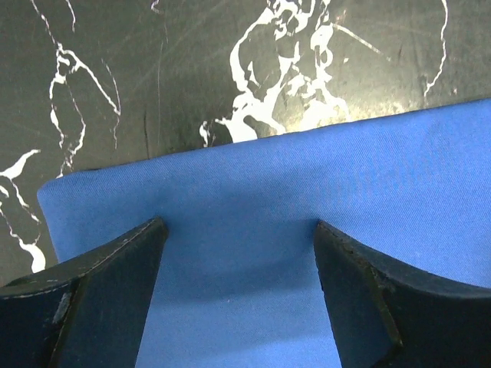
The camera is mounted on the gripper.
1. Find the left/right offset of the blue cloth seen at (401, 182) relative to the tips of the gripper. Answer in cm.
Right 7.9 cm.
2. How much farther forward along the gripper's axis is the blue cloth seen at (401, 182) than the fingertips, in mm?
13 mm.
